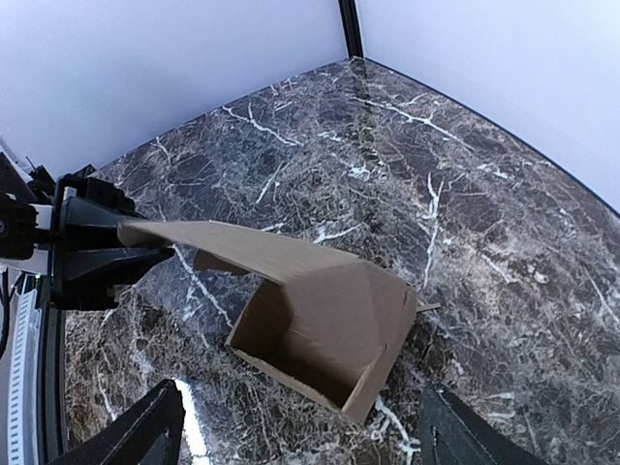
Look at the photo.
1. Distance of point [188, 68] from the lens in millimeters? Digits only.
651
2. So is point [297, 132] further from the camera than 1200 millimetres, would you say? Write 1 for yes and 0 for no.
0
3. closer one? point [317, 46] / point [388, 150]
point [388, 150]
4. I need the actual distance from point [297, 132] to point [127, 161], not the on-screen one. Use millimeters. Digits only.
379
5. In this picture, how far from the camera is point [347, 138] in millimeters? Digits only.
494
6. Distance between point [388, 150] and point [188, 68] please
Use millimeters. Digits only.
494
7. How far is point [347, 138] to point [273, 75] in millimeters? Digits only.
373
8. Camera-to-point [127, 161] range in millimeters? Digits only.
633
